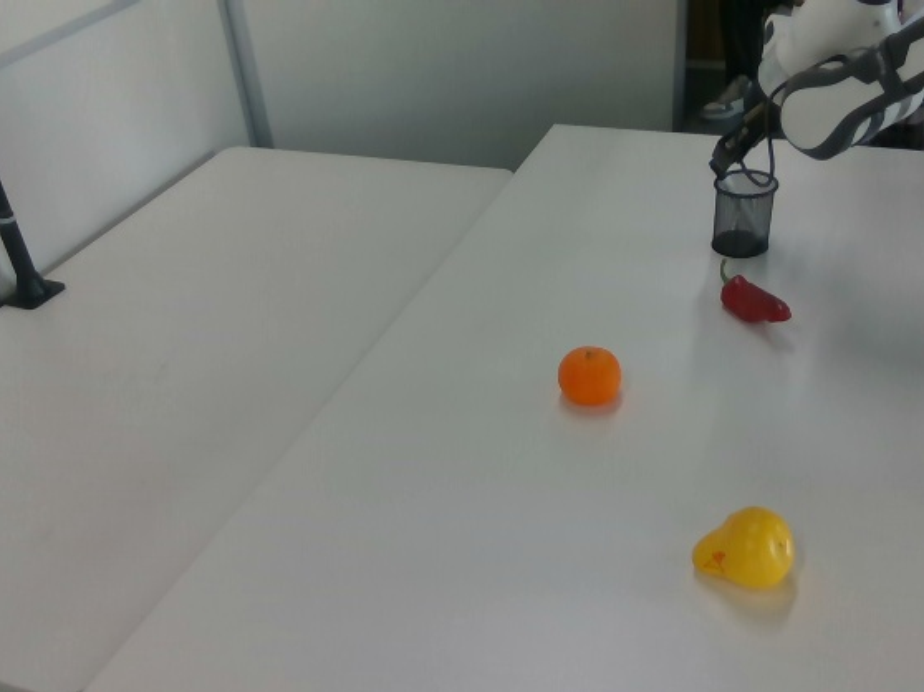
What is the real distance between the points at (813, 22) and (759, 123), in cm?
17.3
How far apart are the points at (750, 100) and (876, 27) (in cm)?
20.5
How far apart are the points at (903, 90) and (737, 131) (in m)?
0.33
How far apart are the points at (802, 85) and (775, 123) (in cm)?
18.4
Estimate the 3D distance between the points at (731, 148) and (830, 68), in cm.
22.7
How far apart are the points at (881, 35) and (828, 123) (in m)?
0.12
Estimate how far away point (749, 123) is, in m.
1.32
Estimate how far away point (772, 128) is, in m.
1.31
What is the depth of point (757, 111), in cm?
129.6
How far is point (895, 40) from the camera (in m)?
1.01
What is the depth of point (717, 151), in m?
1.36
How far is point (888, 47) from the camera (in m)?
1.02
